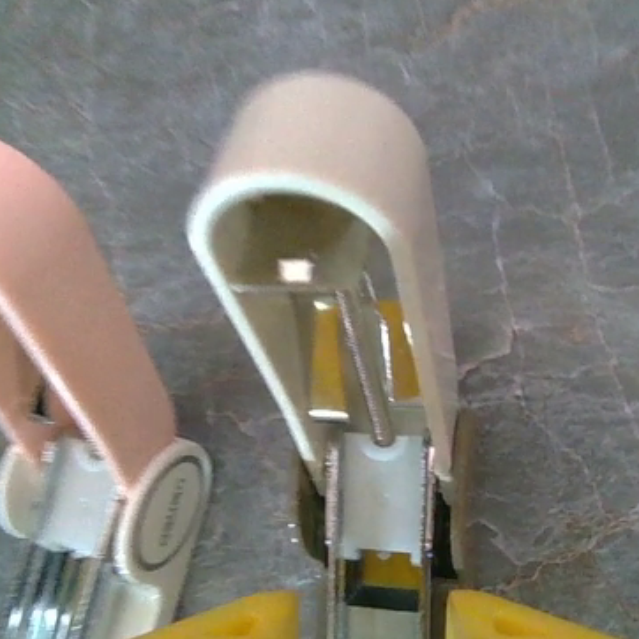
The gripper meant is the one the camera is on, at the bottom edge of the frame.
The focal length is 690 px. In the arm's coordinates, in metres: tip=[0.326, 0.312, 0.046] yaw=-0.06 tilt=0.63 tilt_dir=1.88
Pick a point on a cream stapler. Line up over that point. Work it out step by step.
Cream stapler: at (330, 212)
Going straight down, the gripper lands at: (397, 603)
Error right in the picture ~ 0.004 m
Error up in the picture ~ 0.046 m
Picture right, in the arm's axes = (cos(yaw), sin(yaw)) = (cos(-0.06), sin(-0.06)) = (0.998, -0.060)
Picture up, in the arm's axes = (-sin(yaw), cos(yaw)) = (0.060, 0.998)
Move = error right * picture right + error up * picture up = 0.004 * (0.998, -0.060) + 0.046 * (0.060, 0.998) = (0.007, 0.046) m
Goal = tip + move = (0.326, 0.312) + (0.007, 0.046) = (0.333, 0.358) m
Distance to move = sqrt(0.007**2 + 0.046**2) = 0.047 m
Lined up already (within 0.02 m)? 0.047 >= 0.02, so no
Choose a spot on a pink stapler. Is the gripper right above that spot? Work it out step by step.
Pink stapler: at (13, 283)
Going straight down, the gripper lands at: (397, 603)
Error right in the picture ~ -0.034 m
Error up in the picture ~ 0.042 m
Picture right, in the arm's axes = (cos(yaw), sin(yaw)) = (cos(-0.06), sin(-0.06)) = (0.998, -0.060)
Picture up, in the arm's axes = (-sin(yaw), cos(yaw)) = (0.060, 0.998)
Move = error right * picture right + error up * picture up = -0.034 * (0.998, -0.060) + 0.042 * (0.060, 0.998) = (-0.031, 0.044) m
Goal = tip + move = (0.326, 0.312) + (-0.031, 0.044) = (0.295, 0.356) m
Distance to move = sqrt((-0.031)**2 + 0.044**2) = 0.054 m
Lined up (within 0.02 m)? 0.054 >= 0.02, so no
